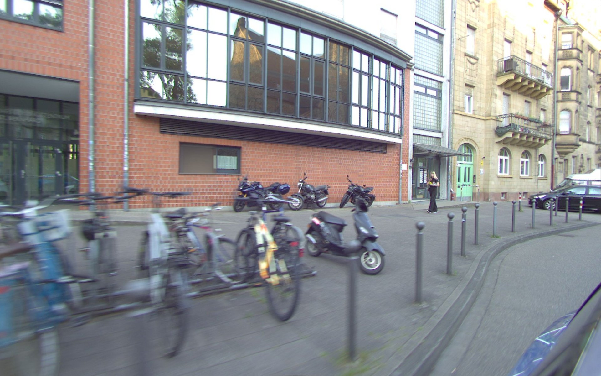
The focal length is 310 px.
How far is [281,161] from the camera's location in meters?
12.6

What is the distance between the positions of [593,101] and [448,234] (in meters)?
37.0

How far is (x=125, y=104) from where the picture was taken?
9.44 metres

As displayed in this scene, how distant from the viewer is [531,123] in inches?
917

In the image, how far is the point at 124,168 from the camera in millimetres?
9520

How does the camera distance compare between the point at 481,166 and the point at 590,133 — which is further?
the point at 590,133

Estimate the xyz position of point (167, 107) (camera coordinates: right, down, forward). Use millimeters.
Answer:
(-4038, -2330, 9771)

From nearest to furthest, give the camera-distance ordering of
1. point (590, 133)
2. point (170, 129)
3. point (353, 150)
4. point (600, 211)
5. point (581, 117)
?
point (170, 129), point (353, 150), point (600, 211), point (581, 117), point (590, 133)

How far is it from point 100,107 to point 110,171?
6.04 feet

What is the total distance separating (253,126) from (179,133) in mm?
2828

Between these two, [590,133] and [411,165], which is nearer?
[411,165]

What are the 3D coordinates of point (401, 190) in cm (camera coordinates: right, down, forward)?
(549, 29, 1624)

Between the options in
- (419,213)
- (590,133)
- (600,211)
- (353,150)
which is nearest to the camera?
(419,213)

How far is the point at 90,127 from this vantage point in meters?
8.98

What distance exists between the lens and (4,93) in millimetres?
10224

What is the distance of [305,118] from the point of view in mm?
12009

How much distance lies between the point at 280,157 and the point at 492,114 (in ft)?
52.7

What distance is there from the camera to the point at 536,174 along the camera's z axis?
945 inches

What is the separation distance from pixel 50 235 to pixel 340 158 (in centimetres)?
1223

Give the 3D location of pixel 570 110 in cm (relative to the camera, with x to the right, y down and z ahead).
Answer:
(2383, -620, 2698)

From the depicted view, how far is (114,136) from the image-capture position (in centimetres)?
946

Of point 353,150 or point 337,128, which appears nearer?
point 337,128

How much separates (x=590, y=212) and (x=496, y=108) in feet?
26.2
